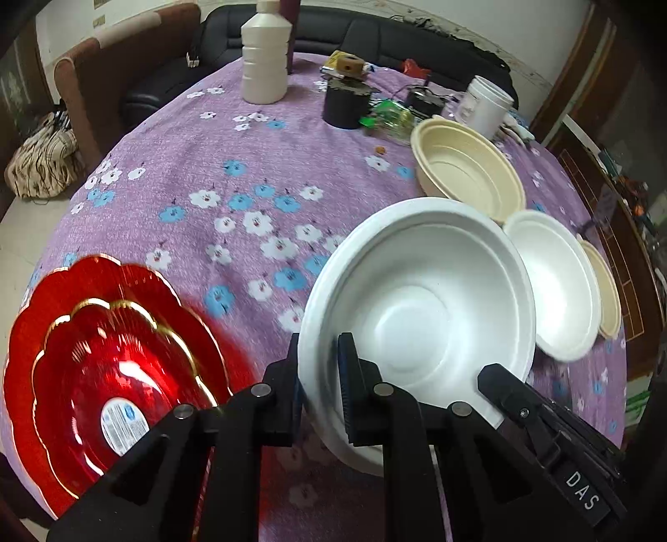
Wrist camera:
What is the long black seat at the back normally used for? It is a sofa, used for people to sit on.
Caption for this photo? A robotic gripper reaches over bowls and shiny red dishes on a table with a floral purple cloth.
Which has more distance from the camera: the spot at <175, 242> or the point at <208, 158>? point at <208, 158>
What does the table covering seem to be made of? Woven fabric
